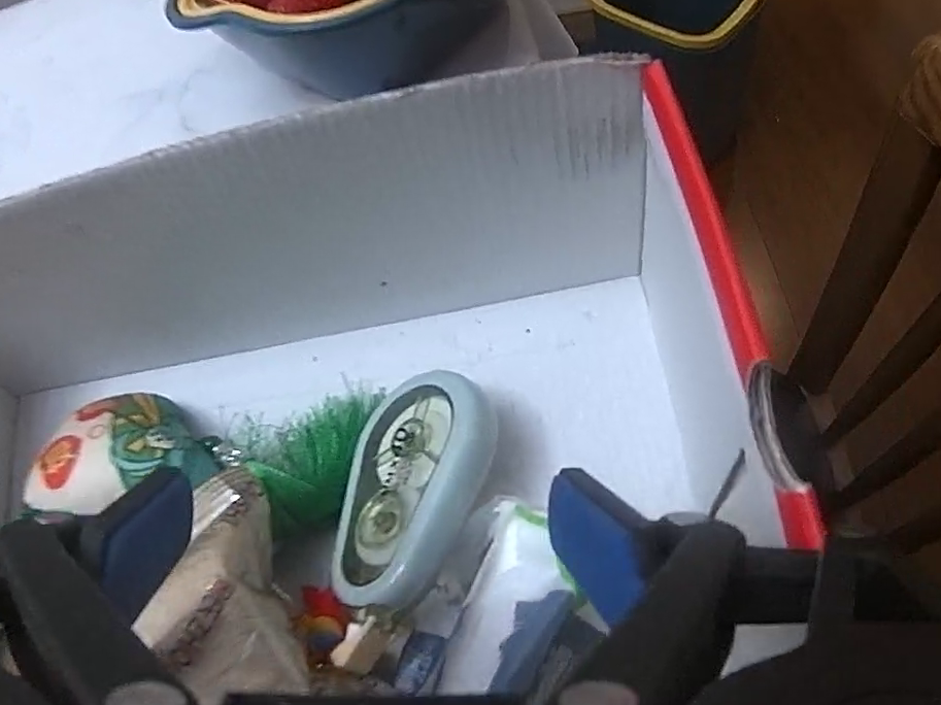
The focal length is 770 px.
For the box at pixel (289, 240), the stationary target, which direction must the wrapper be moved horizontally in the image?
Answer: Left.
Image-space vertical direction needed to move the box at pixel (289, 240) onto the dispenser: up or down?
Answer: Down.
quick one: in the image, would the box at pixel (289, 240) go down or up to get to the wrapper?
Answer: Down.
